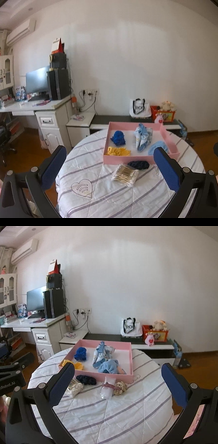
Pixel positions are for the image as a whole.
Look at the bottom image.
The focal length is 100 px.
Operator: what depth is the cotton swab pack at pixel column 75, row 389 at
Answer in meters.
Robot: 0.302 meters.
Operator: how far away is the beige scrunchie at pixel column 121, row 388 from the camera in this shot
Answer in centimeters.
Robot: 31.2 centimeters.
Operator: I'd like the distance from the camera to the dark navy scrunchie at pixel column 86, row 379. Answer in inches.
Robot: 13.3 inches.
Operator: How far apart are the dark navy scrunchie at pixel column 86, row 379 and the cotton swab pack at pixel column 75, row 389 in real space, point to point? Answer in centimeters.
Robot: 5.6 centimeters.
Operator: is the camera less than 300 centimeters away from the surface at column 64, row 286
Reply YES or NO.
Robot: YES.
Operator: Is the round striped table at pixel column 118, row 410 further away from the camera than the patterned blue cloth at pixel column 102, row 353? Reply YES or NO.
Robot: NO.
